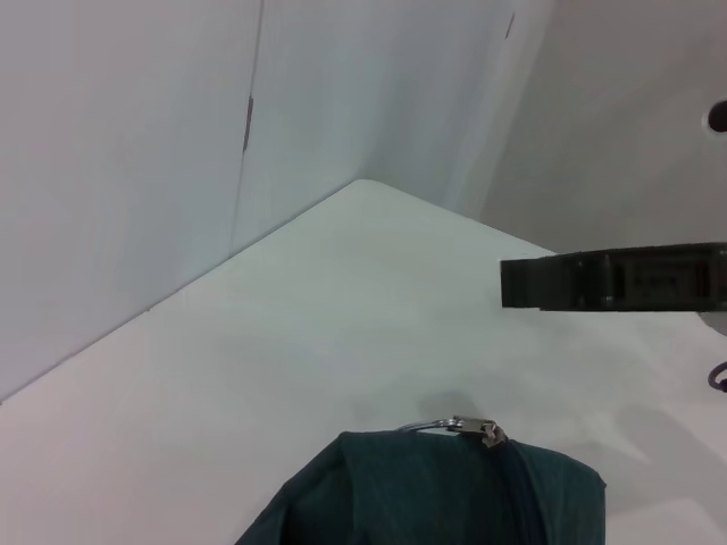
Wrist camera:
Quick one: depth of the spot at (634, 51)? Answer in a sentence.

From where the picture was taken, the spot at (634, 51) is about 131.1 cm away.

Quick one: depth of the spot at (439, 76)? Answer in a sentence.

From where the picture was taken, the spot at (439, 76) is about 89.0 cm away.

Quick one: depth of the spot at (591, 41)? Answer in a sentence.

From where the picture was taken, the spot at (591, 41) is about 132.3 cm away.

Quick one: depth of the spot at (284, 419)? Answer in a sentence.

From where the picture was taken, the spot at (284, 419) is about 46.8 cm away.

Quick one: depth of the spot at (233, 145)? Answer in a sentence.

From where the picture was taken, the spot at (233, 145) is about 53.2 cm away.

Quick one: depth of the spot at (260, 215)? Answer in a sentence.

From where the picture was taken, the spot at (260, 215) is about 62.5 cm away.

